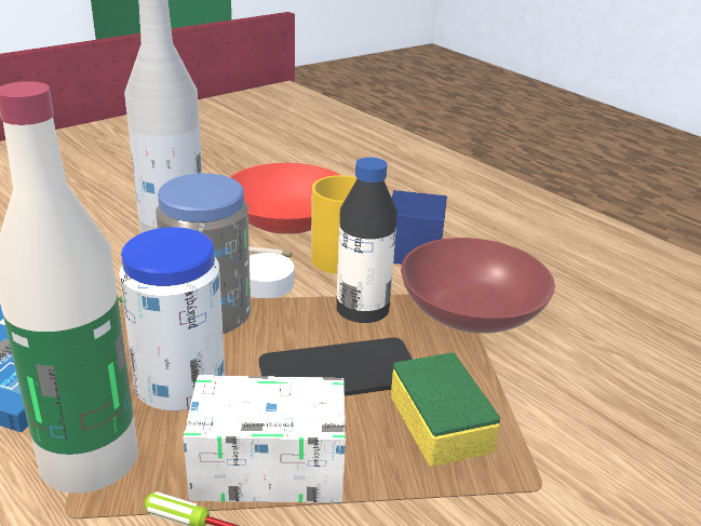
1. How far off is the bowl at (280, 196) from the surface at (123, 280) in cm? Roughly is fine.
About 43 centimetres.
2. Measure how far the jar at (172, 314) and the bottle at (61, 309) are from each other. Report lengths in cm. Roughly is fine.
About 12 centimetres.
3. Give an estimate of the distance between the surface at (188, 466) and the screwdriver at (185, 512). Report lengths in cm. Roughly is fine.
About 3 centimetres.
4. Compared to the surface at (99, 373), how much farther from the lens is the bowl at (280, 196) in cm? Roughly is fine.
About 48 centimetres.
5. Checking: how far is the screwdriver at (185, 512) from my camera right now in cm? Roughly is fine.
About 55 centimetres.
6. camera to the jar at (172, 314) distance pls
Report lengths in cm. Roughly is fine.
About 60 centimetres.
